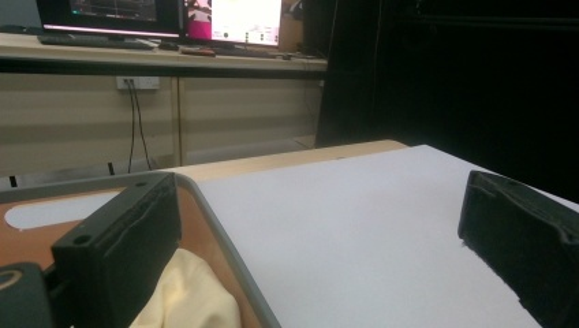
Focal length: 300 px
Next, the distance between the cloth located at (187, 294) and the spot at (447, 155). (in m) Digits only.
0.677
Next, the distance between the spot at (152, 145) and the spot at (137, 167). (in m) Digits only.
0.141
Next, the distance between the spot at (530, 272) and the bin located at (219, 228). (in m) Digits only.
0.183
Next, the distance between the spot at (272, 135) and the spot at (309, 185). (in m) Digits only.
1.401
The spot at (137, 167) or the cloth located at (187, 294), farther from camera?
spot at (137, 167)
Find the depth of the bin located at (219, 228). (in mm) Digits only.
214
